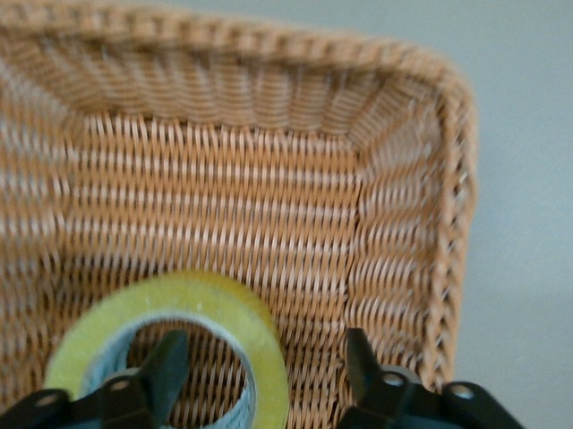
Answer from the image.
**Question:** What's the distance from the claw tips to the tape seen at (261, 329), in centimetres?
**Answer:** 0.9

